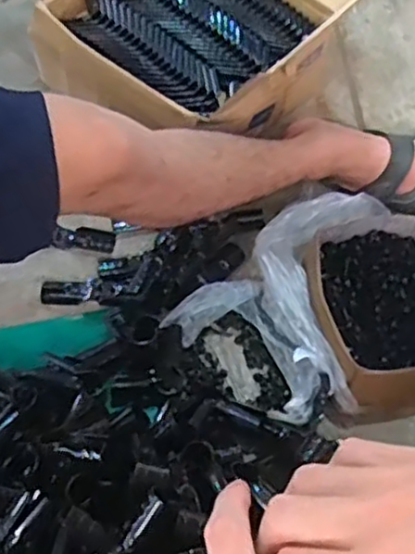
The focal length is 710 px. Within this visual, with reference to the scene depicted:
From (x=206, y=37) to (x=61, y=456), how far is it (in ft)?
1.970

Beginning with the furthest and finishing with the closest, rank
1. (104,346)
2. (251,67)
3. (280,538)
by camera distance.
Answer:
(251,67) → (104,346) → (280,538)

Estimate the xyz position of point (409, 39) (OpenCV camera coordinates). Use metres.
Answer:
(0.330, -0.388, 1.168)

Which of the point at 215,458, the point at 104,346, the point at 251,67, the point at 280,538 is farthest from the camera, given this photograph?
the point at 251,67

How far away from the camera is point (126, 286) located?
844mm

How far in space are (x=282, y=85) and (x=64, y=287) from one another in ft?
1.267

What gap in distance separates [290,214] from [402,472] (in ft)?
1.900

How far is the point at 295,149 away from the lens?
0.847 meters

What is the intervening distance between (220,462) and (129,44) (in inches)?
22.67

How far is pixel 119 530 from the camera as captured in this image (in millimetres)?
605

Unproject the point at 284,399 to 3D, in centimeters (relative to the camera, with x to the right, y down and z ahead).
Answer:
(8.6, 13.7, 79.8)

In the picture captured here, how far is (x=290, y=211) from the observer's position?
0.859 meters

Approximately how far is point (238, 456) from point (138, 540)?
14.5cm

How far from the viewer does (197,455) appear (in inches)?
27.22

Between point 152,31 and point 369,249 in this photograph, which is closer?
point 369,249

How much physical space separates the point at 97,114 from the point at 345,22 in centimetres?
70.6

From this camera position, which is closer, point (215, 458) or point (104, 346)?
point (215, 458)

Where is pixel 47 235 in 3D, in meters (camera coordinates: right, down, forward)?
(-0.141, -0.036, 0.628)

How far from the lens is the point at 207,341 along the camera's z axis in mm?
852

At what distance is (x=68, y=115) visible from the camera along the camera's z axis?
0.582 metres

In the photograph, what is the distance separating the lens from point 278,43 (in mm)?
963

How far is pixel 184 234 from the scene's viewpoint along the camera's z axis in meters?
0.906
